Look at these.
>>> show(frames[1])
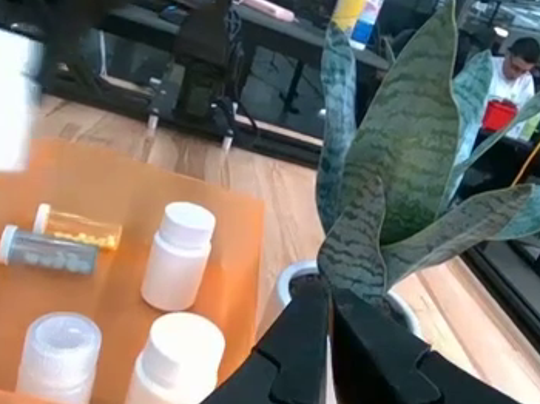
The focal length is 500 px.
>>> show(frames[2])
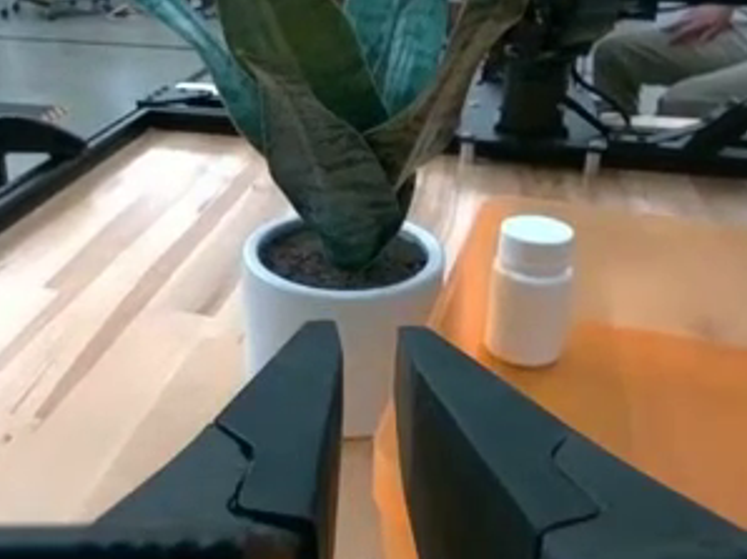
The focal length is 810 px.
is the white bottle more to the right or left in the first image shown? left
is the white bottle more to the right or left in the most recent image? right
